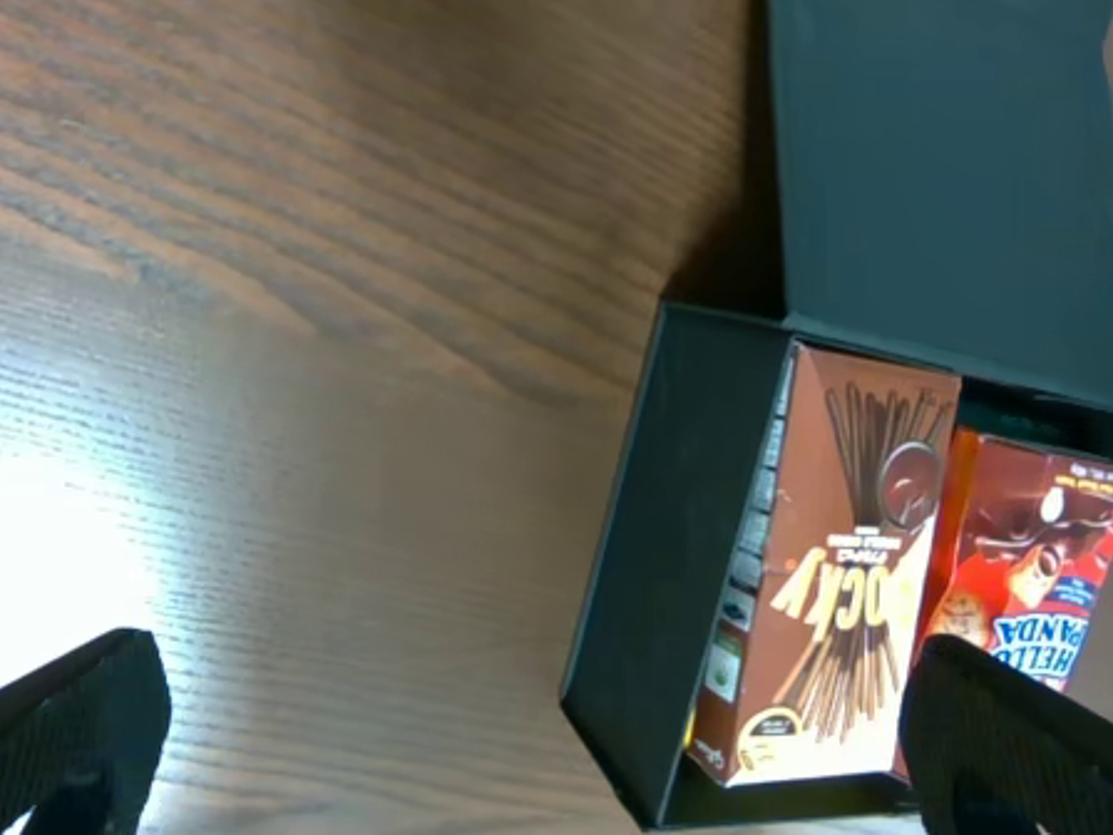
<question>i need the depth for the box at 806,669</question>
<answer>The camera is 0.274 m from the box at 806,669.</answer>
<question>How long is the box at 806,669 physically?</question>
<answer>Probably 0.148 m.</answer>
